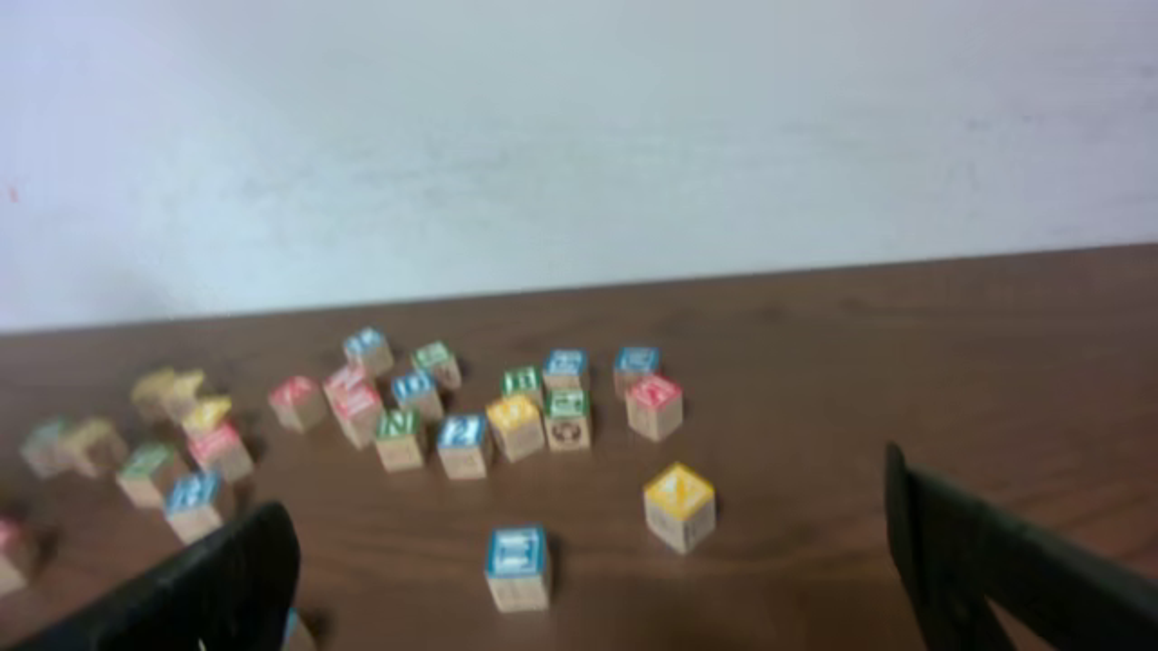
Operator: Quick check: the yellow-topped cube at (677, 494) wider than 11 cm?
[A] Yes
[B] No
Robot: [B] No
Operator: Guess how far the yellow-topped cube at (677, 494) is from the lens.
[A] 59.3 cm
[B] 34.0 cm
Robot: [B] 34.0 cm
